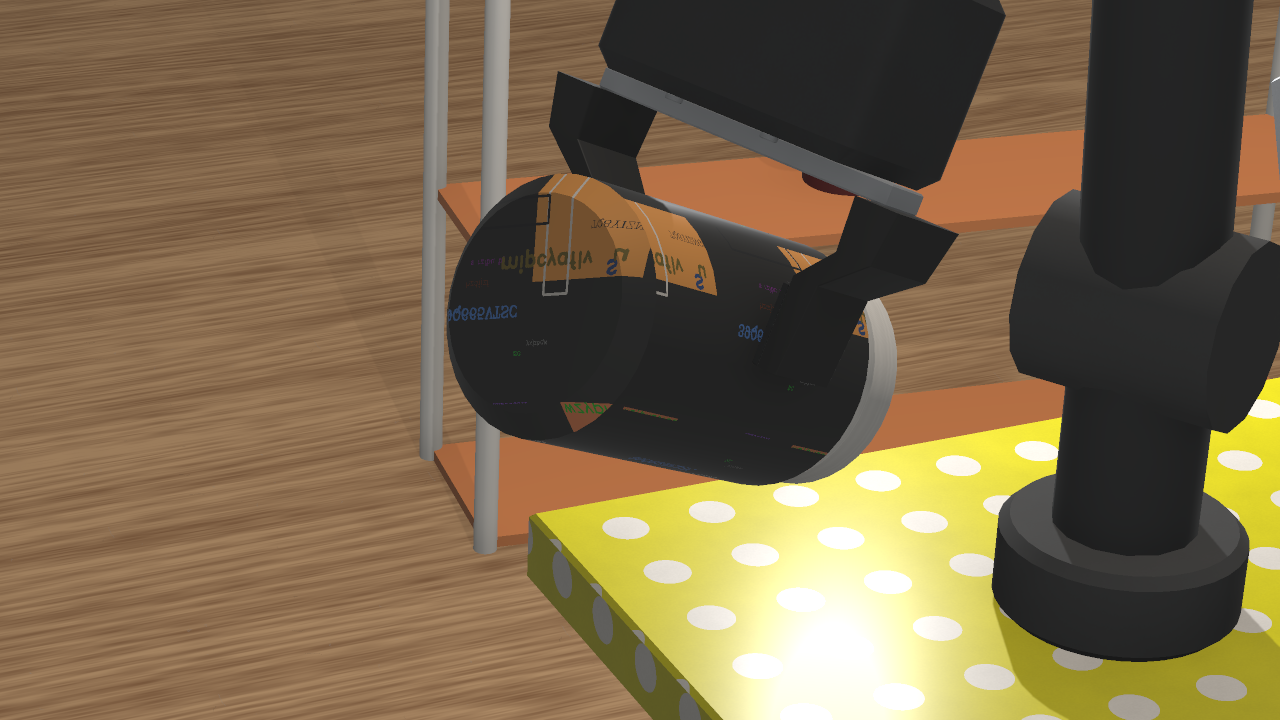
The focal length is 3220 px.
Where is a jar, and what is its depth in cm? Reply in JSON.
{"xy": [651, 338], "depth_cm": 79.2}
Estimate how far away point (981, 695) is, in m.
1.133
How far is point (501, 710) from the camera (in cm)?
228.1
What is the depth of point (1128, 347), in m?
1.114
